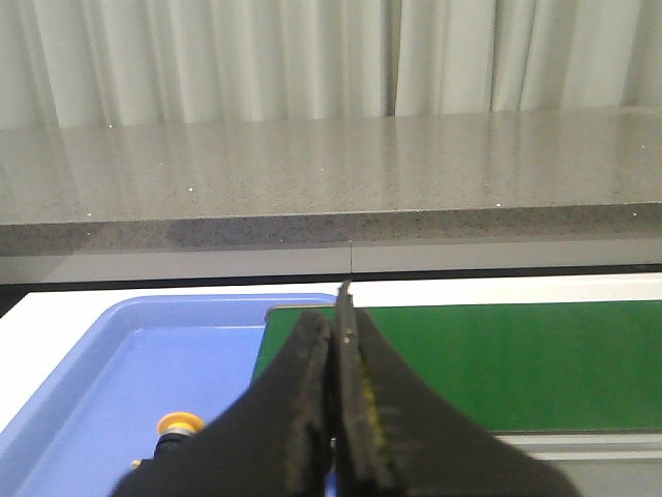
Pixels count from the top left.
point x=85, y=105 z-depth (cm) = 114
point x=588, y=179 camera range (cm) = 69
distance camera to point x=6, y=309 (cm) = 64
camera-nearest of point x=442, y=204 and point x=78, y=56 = point x=442, y=204
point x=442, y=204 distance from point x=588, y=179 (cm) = 22
